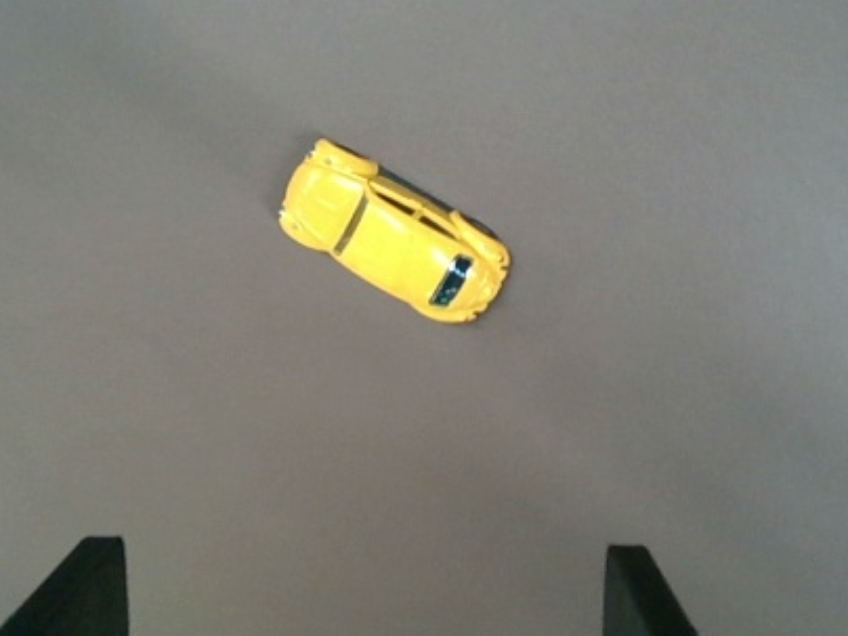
how wide would u say the yellow beetle car located at x=349, y=208 is
(Unit: cm) Format: JSON
Answer:
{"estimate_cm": 4.8}
Say the depth of the yellow beetle car located at x=349, y=208. (Unit: cm) Format: JSON
Answer:
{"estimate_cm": 35.7}
From the image, estimate how long the yellow beetle car located at x=349, y=208 really is. (Unit: cm) Format: JSON
Answer:
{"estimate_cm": 10.5}
